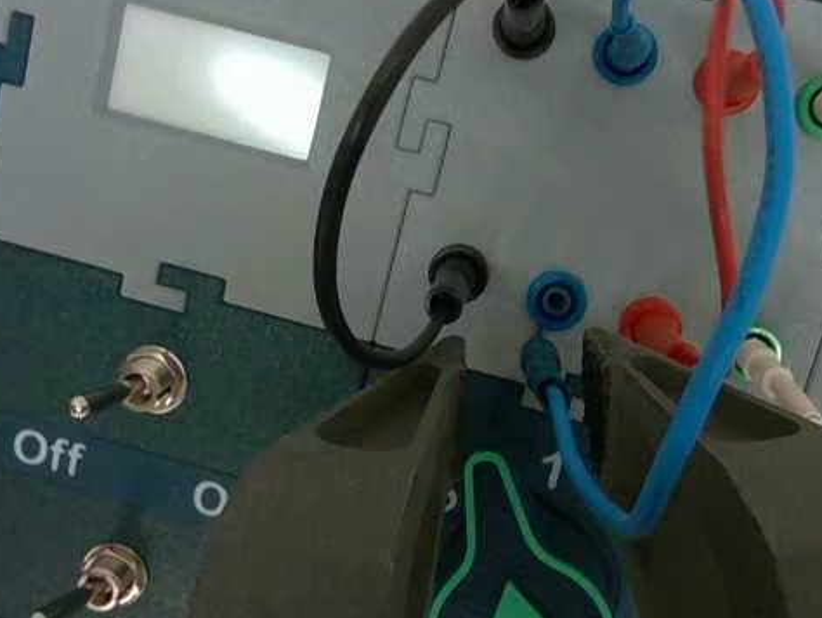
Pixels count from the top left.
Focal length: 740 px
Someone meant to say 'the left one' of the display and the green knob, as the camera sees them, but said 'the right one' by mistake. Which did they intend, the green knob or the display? the display
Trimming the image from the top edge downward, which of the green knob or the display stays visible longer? the green knob
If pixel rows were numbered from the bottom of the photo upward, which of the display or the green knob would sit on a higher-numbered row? the display
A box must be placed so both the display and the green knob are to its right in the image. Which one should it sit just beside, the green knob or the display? the display
